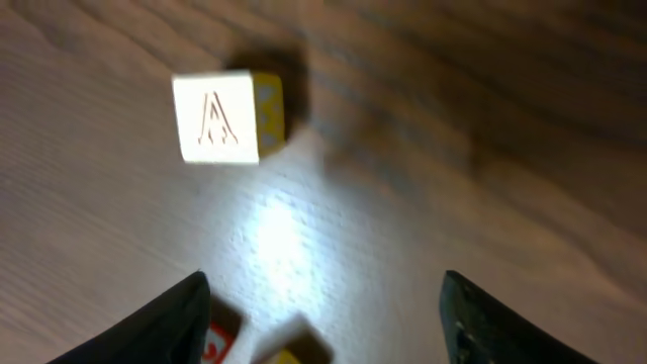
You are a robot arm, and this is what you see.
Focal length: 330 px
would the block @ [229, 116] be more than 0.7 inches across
yes
